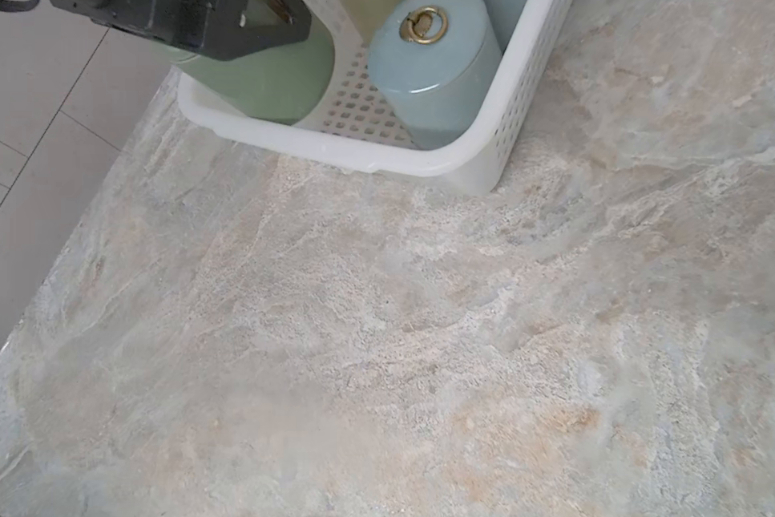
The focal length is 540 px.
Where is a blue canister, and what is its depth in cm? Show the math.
Location: (432, 45)
Edge pixels: (387, 99), (490, 27)
Apparent size = sqrt((490 - 387)^2 + (99 - 27)^2) = 126 px
Actual size ≈ 7.4 cm
Distance = focal length * actual size / apparent size = 540 * 7.4 / 126 = 31.7 cm
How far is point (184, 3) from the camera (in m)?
0.28
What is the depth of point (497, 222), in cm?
38.6
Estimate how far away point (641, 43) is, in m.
0.38
